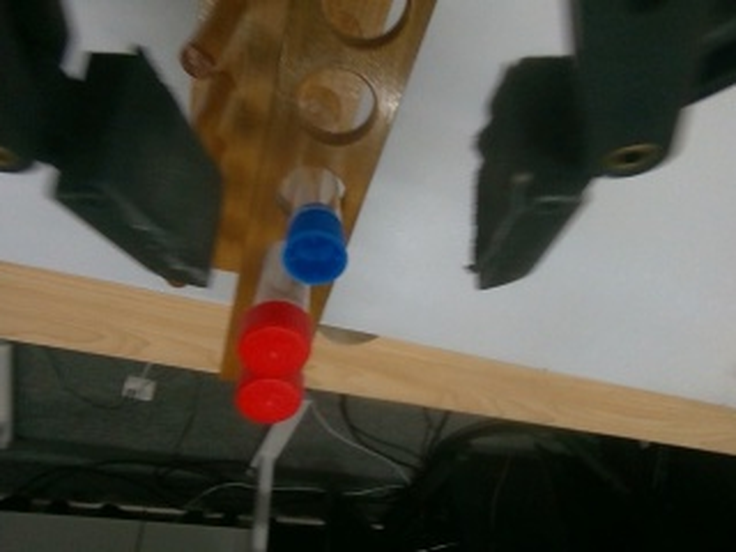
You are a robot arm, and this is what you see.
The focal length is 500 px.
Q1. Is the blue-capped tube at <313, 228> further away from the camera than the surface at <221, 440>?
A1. No

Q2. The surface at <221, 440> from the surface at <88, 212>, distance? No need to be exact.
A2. I'd say 1675mm.

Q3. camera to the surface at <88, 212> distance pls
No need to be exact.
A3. 76mm or so.

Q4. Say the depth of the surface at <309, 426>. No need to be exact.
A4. Close to 1586mm.

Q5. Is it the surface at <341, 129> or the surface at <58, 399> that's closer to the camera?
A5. the surface at <341, 129>

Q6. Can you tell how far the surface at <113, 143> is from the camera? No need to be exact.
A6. The surface at <113, 143> sits about 72mm away.

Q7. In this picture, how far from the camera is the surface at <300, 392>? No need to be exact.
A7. Estimated at 162mm.

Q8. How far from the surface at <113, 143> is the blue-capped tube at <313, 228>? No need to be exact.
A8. I get 57mm.

